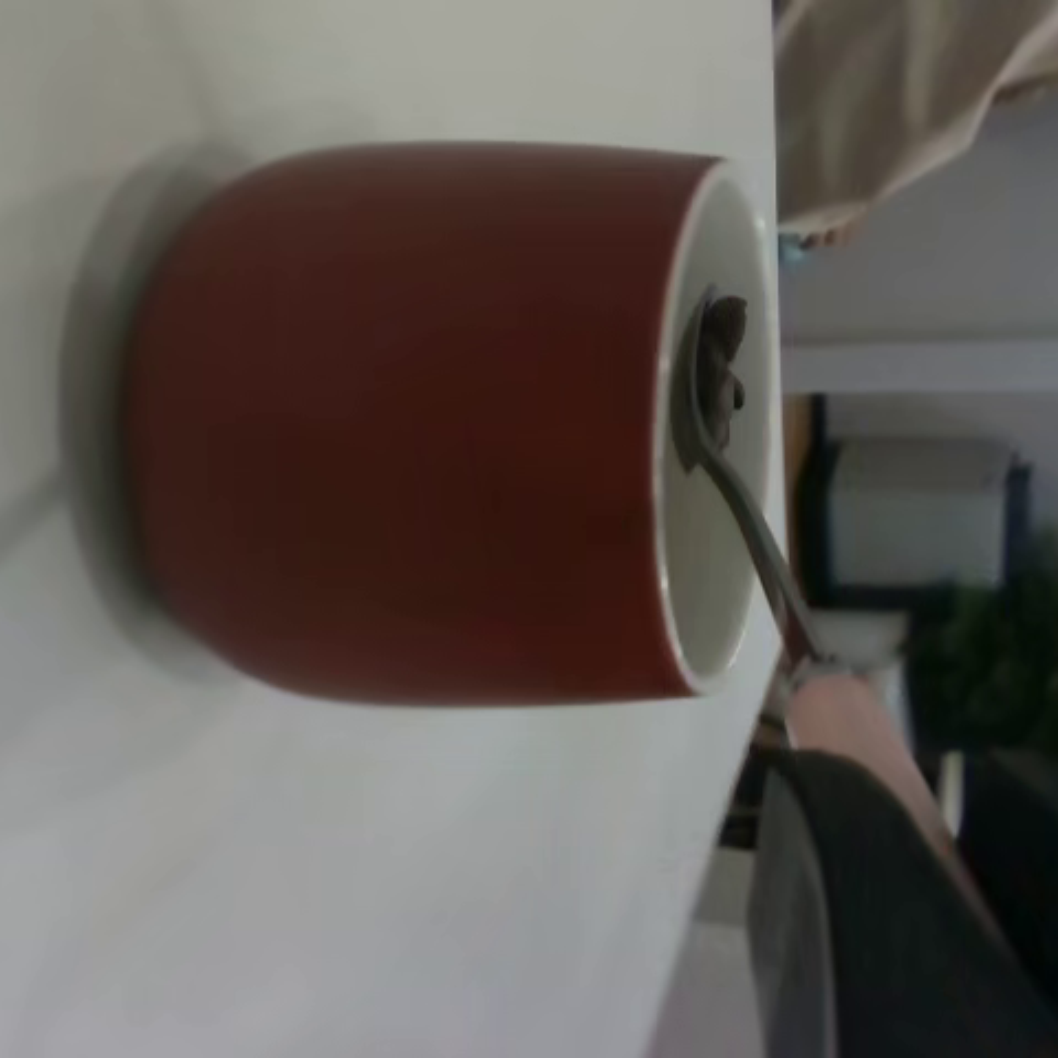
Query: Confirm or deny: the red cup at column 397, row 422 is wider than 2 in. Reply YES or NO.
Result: YES
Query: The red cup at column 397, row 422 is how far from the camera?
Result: 0.182 m or so.
